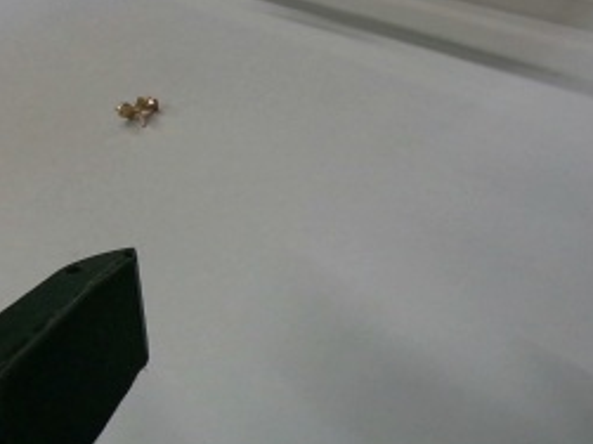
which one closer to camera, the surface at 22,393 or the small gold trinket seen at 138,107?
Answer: the surface at 22,393
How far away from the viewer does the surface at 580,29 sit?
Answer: around 0.190 m
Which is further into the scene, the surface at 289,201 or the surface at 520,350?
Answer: the surface at 289,201
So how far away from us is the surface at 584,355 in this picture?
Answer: around 0.115 m
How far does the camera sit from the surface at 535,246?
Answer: around 0.136 m
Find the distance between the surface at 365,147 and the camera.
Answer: around 0.177 m
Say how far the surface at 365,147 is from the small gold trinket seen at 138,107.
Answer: around 0.100 m
